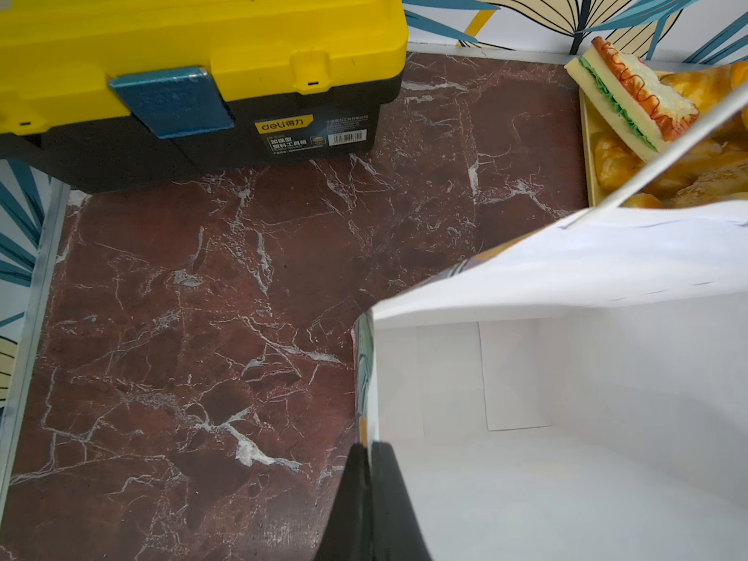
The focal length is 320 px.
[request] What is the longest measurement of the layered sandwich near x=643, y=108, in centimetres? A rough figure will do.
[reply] 14 cm
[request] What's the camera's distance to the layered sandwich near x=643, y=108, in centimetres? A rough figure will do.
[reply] 34 cm
